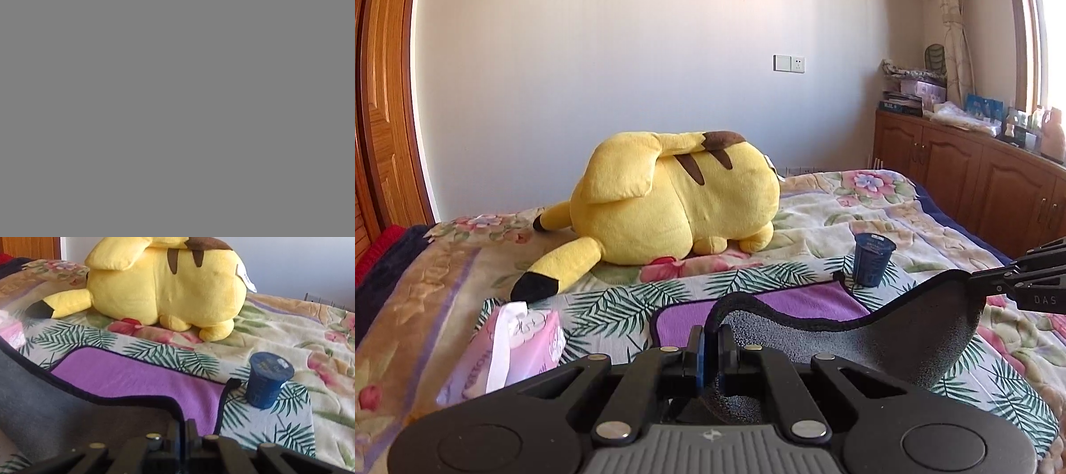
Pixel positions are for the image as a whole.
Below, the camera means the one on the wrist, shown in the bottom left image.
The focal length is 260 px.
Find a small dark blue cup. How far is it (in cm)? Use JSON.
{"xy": [266, 385], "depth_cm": 34.7}
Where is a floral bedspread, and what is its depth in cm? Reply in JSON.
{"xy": [353, 379], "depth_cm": 48.9}
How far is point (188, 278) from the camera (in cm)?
52.5
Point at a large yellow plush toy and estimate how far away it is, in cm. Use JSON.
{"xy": [167, 288], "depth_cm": 54.5}
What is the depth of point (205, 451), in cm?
9.7
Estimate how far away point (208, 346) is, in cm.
55.6
